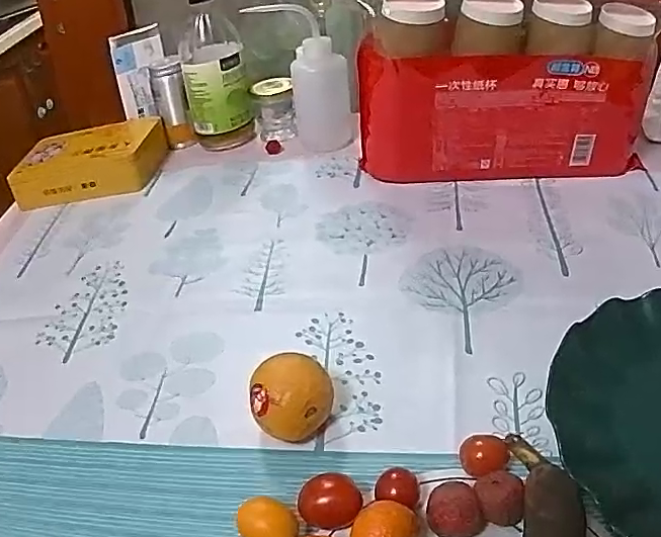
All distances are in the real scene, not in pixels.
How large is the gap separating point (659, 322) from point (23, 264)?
0.586 metres

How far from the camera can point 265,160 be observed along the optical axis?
680 mm

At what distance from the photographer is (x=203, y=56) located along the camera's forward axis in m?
0.656

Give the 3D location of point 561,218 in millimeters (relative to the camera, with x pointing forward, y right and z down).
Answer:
(542, 206, -51)

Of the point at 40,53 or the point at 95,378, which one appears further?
the point at 40,53

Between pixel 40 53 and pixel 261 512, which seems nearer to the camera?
pixel 261 512

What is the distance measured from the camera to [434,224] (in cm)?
54.8

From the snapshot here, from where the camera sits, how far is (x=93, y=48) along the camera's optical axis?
747mm

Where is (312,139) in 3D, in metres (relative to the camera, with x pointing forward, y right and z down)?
(0.676, -0.022, -0.143)

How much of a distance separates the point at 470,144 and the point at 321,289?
0.677ft

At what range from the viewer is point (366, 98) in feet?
1.815

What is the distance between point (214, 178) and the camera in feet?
2.167

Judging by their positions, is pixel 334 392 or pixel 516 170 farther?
pixel 516 170

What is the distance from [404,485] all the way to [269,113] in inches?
19.28

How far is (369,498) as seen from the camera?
340 mm

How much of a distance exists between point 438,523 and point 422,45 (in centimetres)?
38.4

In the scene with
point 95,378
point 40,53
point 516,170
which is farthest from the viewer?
point 40,53

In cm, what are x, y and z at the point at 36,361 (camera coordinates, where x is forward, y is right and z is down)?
(47.2, -24.4, 6.3)

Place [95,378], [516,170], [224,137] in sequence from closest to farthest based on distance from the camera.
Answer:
[95,378]
[516,170]
[224,137]

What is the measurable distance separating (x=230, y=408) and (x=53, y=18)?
0.624 m

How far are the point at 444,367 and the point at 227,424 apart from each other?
15.1 cm

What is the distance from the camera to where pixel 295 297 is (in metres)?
0.488

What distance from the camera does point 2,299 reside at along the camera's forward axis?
0.551 metres
